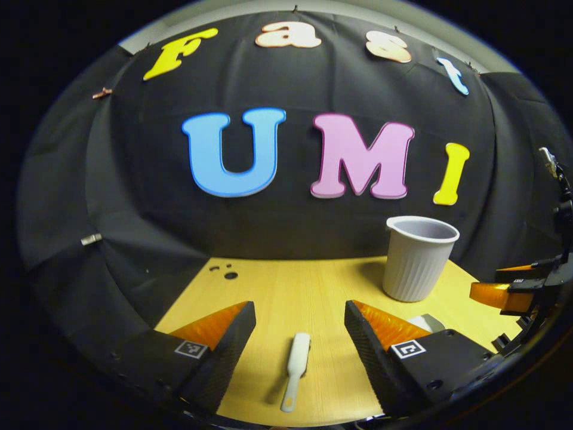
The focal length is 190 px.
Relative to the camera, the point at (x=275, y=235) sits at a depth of 27.6 inches.
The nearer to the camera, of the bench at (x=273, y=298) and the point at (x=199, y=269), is the bench at (x=273, y=298).
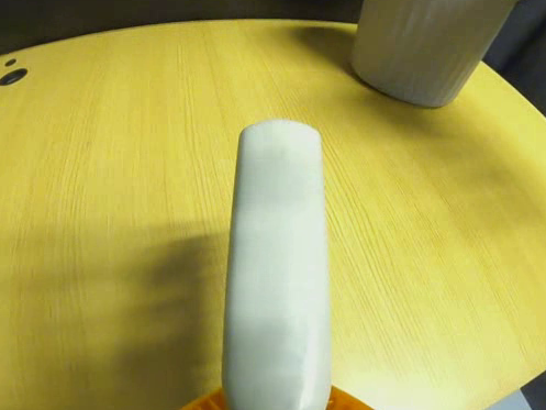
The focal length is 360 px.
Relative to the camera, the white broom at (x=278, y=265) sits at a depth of 4.6 inches.
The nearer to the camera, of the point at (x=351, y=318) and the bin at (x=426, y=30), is the point at (x=351, y=318).
